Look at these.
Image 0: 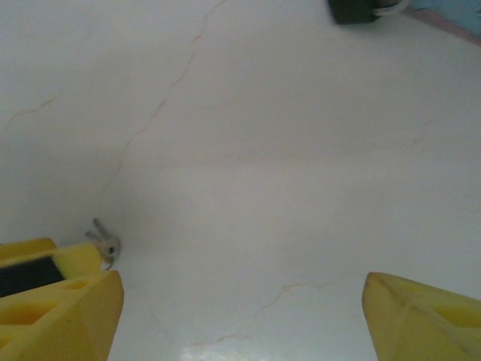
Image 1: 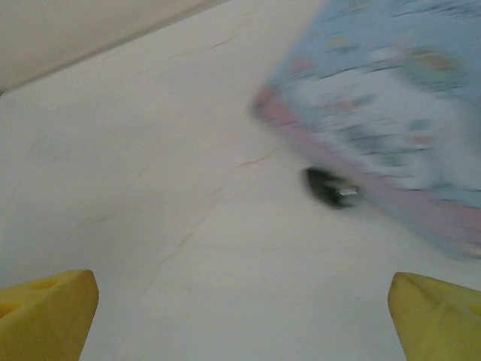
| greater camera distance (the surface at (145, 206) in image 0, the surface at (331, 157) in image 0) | The surface at (145, 206) in image 0 |
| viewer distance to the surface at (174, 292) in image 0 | 0.218 m |
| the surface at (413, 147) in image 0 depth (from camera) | 0.167 m |
